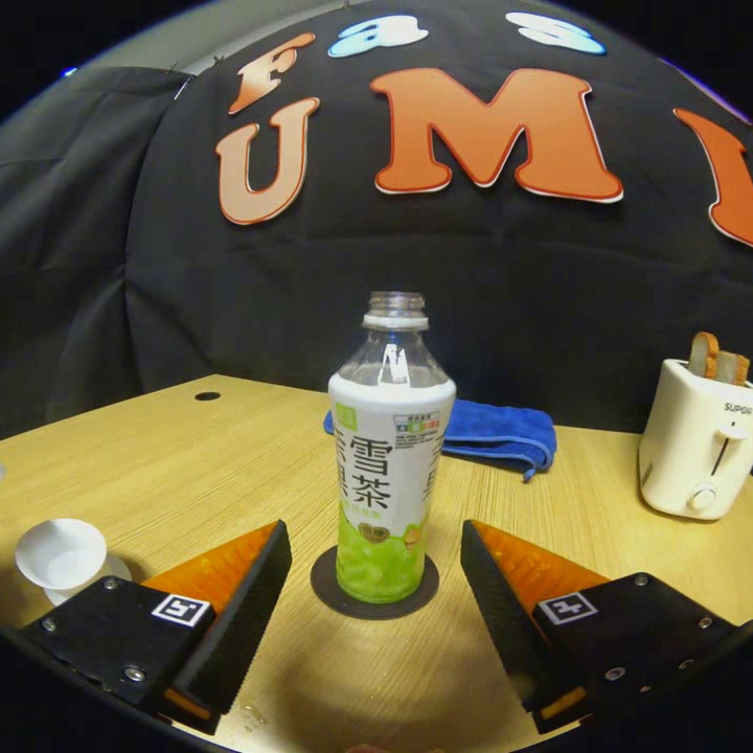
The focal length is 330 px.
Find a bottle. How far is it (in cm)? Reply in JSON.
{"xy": [390, 388], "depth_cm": 12.7}
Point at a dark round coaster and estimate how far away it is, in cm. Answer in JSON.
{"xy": [339, 599], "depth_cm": 17.8}
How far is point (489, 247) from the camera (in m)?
0.378
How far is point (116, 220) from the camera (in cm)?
60.2
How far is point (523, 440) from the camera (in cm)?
34.6
